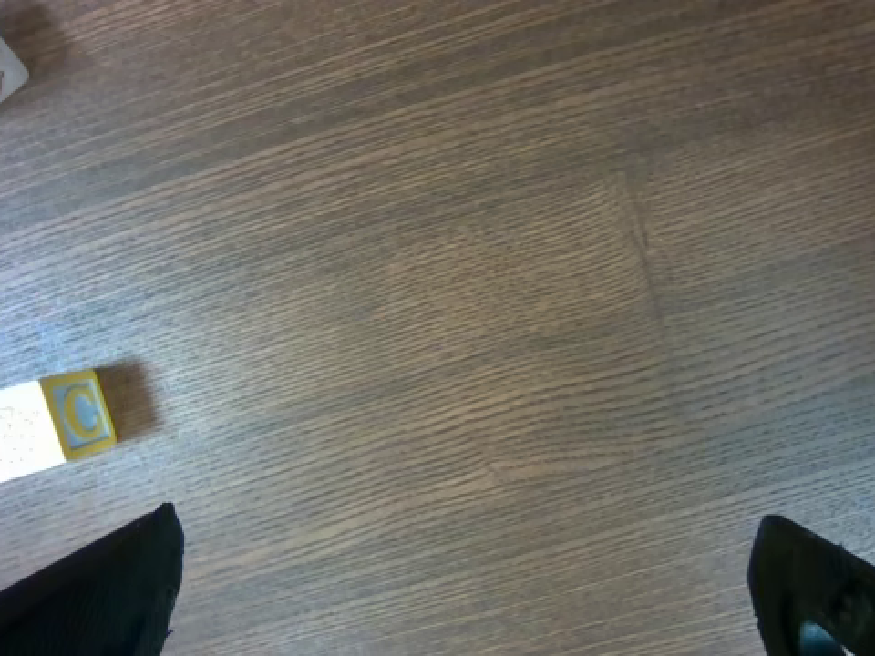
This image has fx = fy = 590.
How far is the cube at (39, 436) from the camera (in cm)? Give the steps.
Actual size ≈ 2.9 cm
Edge pixels: (23, 383), (48, 466)
Apparent size = √((48 − 23)² + (466 − 383)²) = 87 px
Distance from the camera = focal length × actual size ÷ apparent size = 590 × 2.9 ÷ 87 = 19.7 cm
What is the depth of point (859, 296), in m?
0.220
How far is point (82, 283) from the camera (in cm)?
22.2
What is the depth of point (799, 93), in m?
0.217
